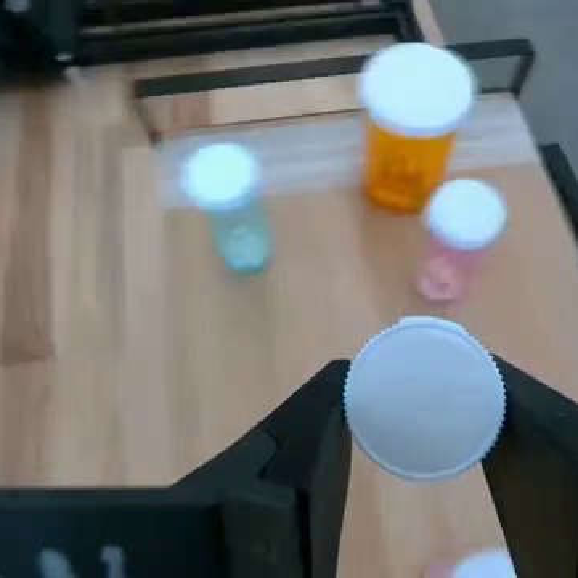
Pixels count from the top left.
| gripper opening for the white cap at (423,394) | 26 mm |
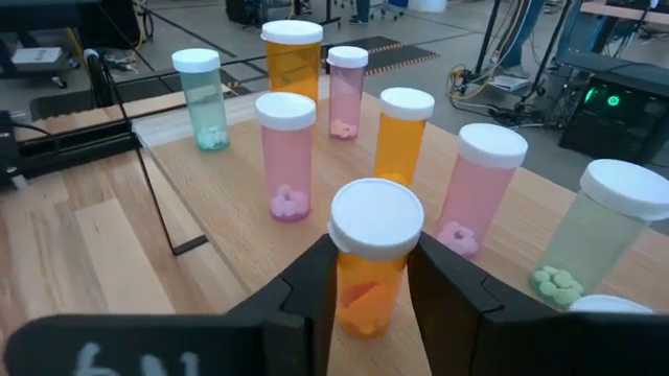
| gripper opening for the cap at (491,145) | 17 mm |
